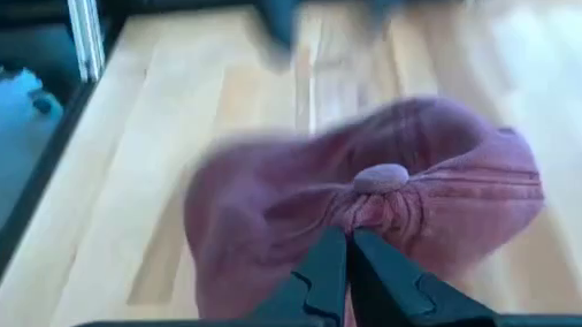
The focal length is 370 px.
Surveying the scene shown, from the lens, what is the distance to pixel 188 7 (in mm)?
476

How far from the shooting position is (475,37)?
370 mm

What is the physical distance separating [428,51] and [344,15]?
0.361ft

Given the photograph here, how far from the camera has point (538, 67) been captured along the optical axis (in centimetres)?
33.3

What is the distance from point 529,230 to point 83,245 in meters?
0.324

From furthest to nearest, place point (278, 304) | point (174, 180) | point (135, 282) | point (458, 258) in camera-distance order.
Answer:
point (174, 180) > point (135, 282) > point (458, 258) > point (278, 304)

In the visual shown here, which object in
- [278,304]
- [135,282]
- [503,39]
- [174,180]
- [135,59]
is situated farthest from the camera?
[135,59]

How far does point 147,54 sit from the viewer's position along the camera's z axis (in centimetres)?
43.1

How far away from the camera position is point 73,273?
0.900ft

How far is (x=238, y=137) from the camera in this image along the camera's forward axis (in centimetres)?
33.6

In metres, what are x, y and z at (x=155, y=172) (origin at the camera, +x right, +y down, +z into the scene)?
(-0.115, 0.008, 0.325)

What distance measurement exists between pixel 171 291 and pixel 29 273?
0.112 metres

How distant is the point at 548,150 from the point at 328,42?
9.18 inches

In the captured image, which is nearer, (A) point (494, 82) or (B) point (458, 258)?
(B) point (458, 258)

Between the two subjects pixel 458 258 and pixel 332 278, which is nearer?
pixel 332 278

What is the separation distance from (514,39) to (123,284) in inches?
16.09

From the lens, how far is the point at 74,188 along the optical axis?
32.5cm

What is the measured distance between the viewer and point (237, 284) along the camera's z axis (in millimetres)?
134

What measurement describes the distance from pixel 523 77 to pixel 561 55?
50 millimetres

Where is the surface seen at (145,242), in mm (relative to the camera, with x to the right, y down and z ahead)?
(-108, 59, 282)

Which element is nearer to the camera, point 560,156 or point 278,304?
point 278,304

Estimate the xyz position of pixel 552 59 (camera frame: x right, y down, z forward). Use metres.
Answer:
(0.245, -0.098, 0.336)

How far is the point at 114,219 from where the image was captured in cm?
30.0
